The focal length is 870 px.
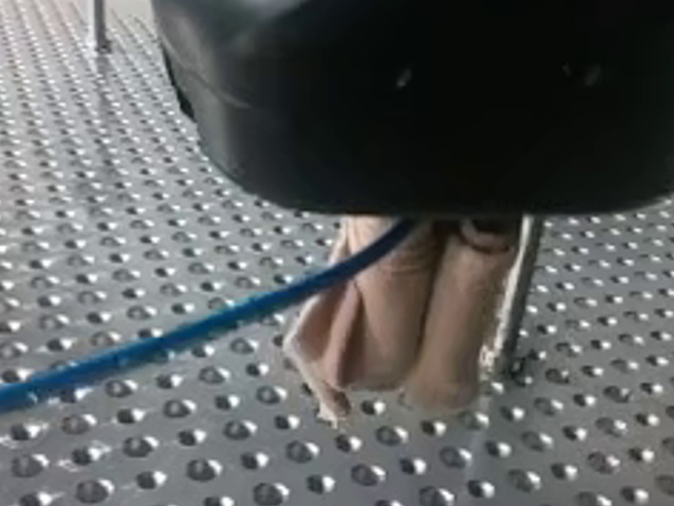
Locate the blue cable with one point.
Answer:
[38,387]

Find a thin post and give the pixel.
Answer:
(512, 301)

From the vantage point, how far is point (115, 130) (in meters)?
0.462

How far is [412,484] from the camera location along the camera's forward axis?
235mm

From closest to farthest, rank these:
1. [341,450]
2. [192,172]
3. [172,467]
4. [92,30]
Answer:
[172,467], [341,450], [192,172], [92,30]

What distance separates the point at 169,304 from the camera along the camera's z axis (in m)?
0.311

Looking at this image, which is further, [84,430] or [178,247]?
[178,247]

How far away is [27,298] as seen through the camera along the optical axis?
0.303 meters

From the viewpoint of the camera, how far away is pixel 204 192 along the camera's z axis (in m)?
0.401

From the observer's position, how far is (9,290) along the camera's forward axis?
0.308m

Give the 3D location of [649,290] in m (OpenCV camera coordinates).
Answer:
(0.129, 0.015, 0.355)

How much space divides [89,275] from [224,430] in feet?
0.338

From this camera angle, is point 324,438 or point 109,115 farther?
point 109,115

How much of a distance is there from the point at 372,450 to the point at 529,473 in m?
0.046

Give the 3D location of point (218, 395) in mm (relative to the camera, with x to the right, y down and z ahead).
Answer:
(-36, 44, 265)

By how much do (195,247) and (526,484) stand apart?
0.170 meters

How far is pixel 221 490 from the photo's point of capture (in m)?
0.227

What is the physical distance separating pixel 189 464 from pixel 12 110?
11.88 inches

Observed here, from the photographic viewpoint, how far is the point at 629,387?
0.947 feet
